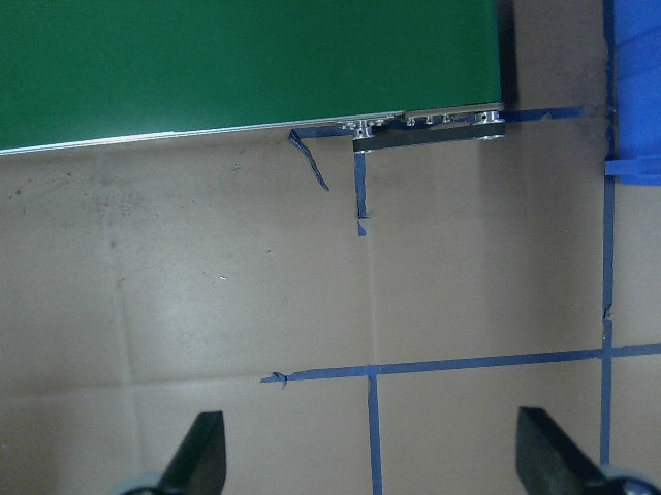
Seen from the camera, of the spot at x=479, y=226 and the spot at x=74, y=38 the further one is the spot at x=479, y=226.
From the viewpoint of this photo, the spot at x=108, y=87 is 0.379 metres away.
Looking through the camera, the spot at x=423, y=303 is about 0.477 metres away.
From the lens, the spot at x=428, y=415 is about 0.494 metres away.
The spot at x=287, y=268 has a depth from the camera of 0.472 metres.
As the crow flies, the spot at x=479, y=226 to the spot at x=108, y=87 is 0.348 metres.
